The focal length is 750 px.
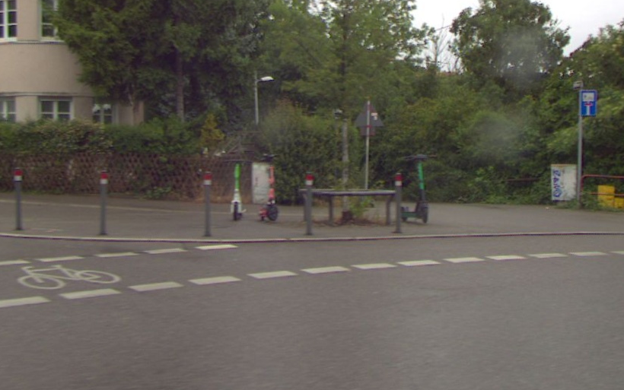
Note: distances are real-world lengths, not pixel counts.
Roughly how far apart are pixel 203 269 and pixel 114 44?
14.4 m

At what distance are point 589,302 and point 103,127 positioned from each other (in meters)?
15.5

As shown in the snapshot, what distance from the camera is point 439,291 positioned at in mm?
7420

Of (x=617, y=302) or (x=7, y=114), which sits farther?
(x=7, y=114)

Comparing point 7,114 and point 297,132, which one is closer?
point 297,132

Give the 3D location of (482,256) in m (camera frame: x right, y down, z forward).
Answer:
(2.10, 0.73, 9.51)

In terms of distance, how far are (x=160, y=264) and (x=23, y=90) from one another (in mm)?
16761

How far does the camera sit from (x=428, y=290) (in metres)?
7.40

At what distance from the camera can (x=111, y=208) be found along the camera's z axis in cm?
1525

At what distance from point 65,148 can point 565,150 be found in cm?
1496

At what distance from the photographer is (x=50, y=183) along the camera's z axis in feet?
67.7

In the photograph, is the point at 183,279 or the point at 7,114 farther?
the point at 7,114

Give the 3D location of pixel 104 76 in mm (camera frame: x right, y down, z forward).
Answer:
(-5885, -3230, 20770)

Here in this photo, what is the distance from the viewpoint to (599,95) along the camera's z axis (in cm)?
2150

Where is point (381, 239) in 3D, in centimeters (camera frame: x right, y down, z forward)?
(98, 60, 1076)

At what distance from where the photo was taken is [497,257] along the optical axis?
31.1ft

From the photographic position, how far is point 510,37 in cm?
3332

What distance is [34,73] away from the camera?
74.9ft

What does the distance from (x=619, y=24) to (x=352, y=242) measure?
15372mm

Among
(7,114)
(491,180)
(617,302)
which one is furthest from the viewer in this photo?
(491,180)

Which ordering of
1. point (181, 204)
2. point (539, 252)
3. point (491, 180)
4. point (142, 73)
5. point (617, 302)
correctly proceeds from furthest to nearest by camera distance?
1. point (491, 180)
2. point (142, 73)
3. point (181, 204)
4. point (539, 252)
5. point (617, 302)

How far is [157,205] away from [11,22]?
1508cm

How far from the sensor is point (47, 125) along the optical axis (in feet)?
66.5
